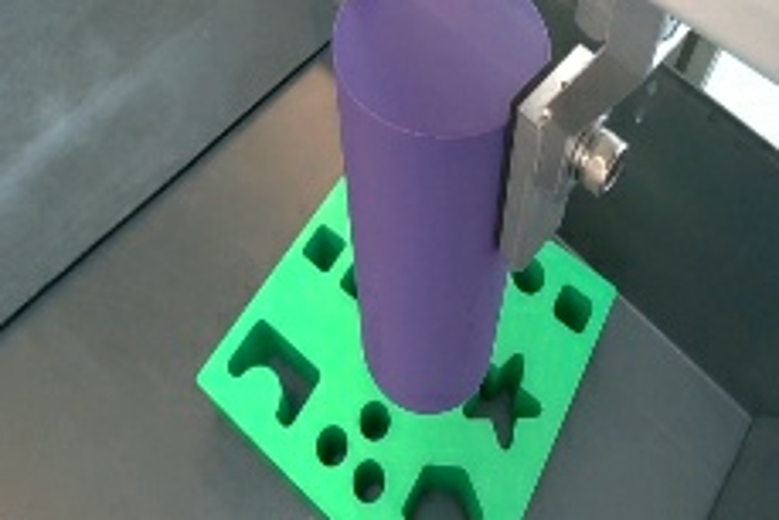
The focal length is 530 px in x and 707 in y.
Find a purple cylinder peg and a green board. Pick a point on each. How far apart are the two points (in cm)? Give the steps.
Purple cylinder peg: at (430, 56), depth ≈ 12.0 cm
Green board: at (484, 457), depth ≈ 36.3 cm
Gap across the image ≈ 14.2 cm
Depth gap = 36.3 - 12.0 = 24.3 cm
Straight-line distance = √(gap across the image² + depth gap²) = √(14.2² + 24.3²) = 28.1 cm
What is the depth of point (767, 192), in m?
0.362
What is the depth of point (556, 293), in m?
0.416
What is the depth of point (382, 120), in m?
0.109
